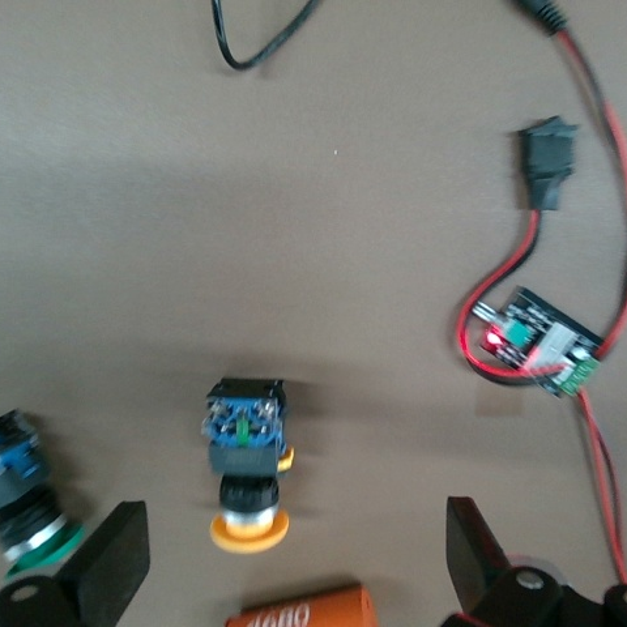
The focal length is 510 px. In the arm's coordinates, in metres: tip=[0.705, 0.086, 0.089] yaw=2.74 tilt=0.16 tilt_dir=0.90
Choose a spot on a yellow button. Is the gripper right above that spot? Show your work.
Yellow button: at (246, 457)
Spot straight below the gripper: (319, 395)
Error right in the image ≈ -0.032 m
Error up in the image ≈ -0.018 m
Image right, in the arm's axes = (cos(yaw), sin(yaw)) = (cos(2.74), sin(2.74)) = (-0.920, 0.391)
Image up, in the arm's axes = (-sin(yaw), cos(yaw)) = (-0.391, -0.920)
Move = error right × image right + error up × image up = -0.032 × (-0.920, 0.391) + (-0.018) × (-0.391, -0.920) = (0.036, 0.004) m
Target = tip + move = (0.705, 0.086) + (0.036, 0.004) = (0.741, 0.090) m
Length of the move = √(0.036² + 0.004²) = 0.036 m
Lined up (within 0.02 m)? 0.036 ≥ 0.02, so no
